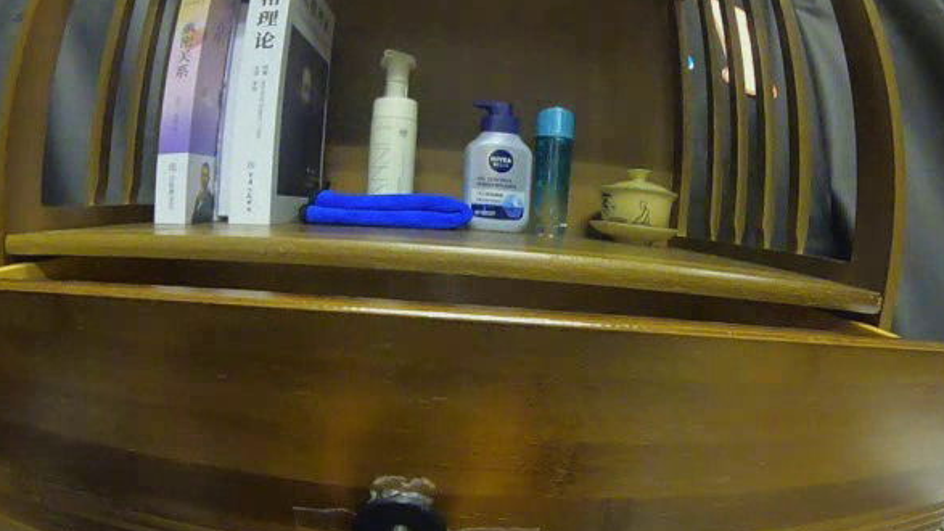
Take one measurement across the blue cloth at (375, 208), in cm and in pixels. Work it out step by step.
Physical span ≈ 13.5 cm
Endpoints: (308, 206), (470, 213)
Span in the image = √((470 − 308)² + (213 − 206)²) = 162 px
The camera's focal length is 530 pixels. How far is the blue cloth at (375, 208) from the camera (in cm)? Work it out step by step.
Distance from the camera = focal length × physical span ÷ span in the image = 530 × 13.5 ÷ 162 = 44.2 cm
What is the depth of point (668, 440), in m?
0.144
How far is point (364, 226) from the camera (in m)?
0.420
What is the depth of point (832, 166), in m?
0.742
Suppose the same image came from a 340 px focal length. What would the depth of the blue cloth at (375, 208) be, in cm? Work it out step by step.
Distance from the camera = focal length × physical span ÷ span in the image = 340 × 13.5 ÷ 162 = 28.3 cm
